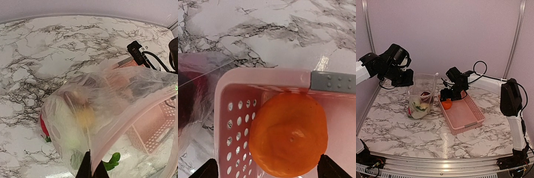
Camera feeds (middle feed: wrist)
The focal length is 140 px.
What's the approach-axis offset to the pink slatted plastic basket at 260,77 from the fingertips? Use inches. ~0.8 in.
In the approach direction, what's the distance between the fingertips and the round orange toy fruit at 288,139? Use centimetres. ~2.1 cm.
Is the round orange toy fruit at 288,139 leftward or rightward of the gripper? Right.
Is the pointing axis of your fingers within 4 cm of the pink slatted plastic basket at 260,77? No.
